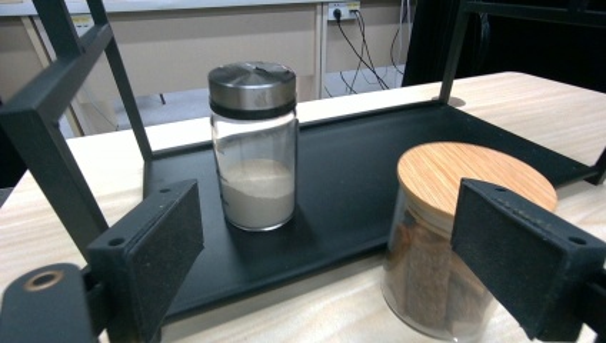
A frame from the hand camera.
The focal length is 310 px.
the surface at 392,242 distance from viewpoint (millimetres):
172
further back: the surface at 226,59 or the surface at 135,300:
surface at 226,59
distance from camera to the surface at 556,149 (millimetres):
344
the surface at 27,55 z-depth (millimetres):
1202
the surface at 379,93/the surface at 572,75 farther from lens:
surface at 572,75
